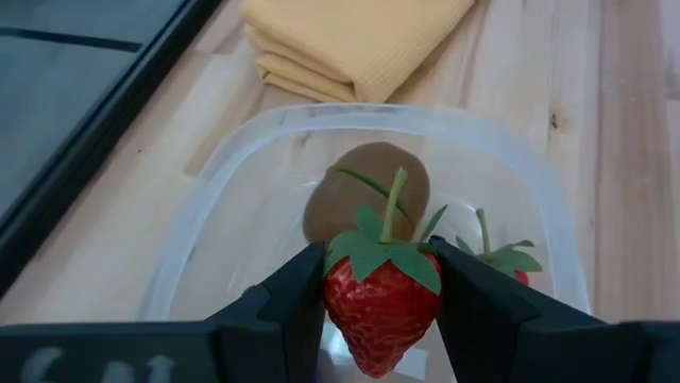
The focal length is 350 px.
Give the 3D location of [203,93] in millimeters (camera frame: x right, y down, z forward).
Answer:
(-113, -83, 277)

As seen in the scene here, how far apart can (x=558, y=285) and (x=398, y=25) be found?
184 mm

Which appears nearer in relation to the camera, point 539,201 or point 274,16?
point 539,201

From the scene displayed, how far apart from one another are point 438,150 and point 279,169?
0.102 m

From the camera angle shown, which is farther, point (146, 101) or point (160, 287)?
point (146, 101)

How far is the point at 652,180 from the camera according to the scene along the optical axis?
179 millimetres

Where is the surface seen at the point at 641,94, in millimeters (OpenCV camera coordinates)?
(179, -61, 205)

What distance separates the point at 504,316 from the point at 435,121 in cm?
12.3

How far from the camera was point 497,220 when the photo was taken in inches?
7.24

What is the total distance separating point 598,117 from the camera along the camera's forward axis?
0.665 feet

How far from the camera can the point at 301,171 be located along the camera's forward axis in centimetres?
22.3

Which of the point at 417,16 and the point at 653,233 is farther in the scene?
the point at 417,16

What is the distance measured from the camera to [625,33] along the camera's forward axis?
0.752ft

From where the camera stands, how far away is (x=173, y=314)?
0.188 meters

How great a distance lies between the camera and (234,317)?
60 millimetres

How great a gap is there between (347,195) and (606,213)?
13.7 centimetres

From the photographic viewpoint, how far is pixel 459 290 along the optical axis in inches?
3.14
